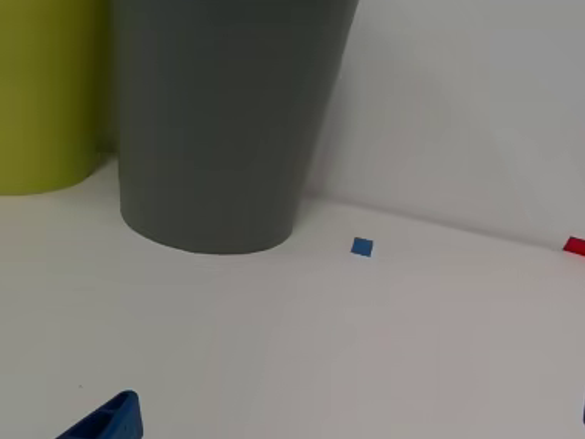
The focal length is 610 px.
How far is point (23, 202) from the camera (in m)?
0.51
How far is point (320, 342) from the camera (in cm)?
41.8
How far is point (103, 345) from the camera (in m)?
0.36
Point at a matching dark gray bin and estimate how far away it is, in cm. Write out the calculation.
Pixel: (220, 100)
Opposite edges: (116, 85), (319, 128)
Span in pixels = √((319 − 116)² + (128 − 85)²) = 208 px
Actual span ≈ 16.2 cm
Depth = focal length × actual span / span in pixels = 610 × 16.2 / 208 = 47.5 cm
